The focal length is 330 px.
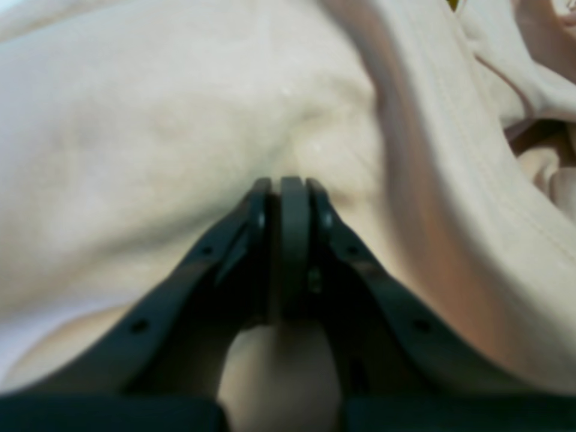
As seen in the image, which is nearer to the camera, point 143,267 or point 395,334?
point 395,334

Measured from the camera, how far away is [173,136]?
0.380 ft

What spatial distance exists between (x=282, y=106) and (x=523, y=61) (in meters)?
0.105

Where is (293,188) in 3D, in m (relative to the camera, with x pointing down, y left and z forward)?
(-0.009, -0.002, 0.103)

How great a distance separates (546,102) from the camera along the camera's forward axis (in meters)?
0.134

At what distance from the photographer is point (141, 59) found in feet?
0.387

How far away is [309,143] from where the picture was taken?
0.128 metres

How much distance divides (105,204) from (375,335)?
3.74 inches

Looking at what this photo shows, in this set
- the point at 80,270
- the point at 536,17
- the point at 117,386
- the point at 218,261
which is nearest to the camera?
the point at 117,386

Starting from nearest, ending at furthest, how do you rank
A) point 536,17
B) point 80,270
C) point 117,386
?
point 117,386
point 80,270
point 536,17

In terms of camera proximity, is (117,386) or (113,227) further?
(113,227)

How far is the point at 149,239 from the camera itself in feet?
0.373

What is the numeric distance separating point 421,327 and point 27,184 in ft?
0.408

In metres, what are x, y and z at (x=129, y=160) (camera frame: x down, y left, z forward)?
(-0.019, 0.055, 0.113)

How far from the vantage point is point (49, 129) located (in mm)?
110

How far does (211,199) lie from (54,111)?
6.0 cm

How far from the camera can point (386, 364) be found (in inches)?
2.54

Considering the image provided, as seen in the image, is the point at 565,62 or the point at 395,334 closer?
the point at 395,334

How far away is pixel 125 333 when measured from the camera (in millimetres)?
60

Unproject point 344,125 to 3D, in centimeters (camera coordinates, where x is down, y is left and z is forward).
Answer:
(-3.6, -2.2, 12.9)

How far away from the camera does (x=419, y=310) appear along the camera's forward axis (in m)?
0.066

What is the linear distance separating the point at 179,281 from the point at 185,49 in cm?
9.2
